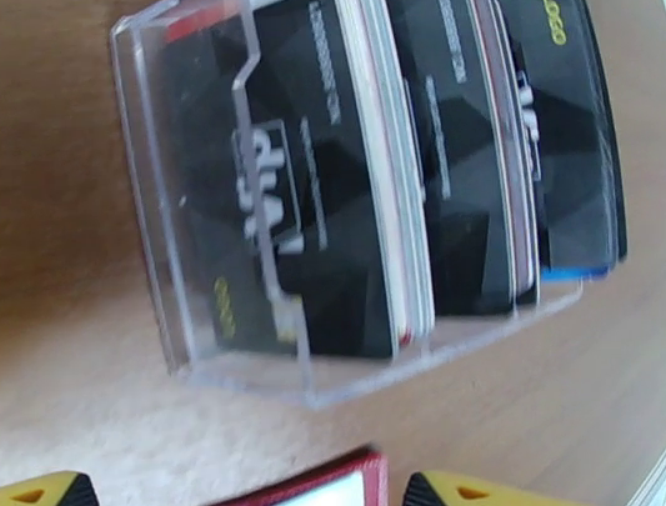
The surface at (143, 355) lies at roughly 0.137 meters from the camera.
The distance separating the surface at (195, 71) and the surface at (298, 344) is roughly 0.072 meters.
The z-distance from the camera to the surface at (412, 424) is 0.201 meters.
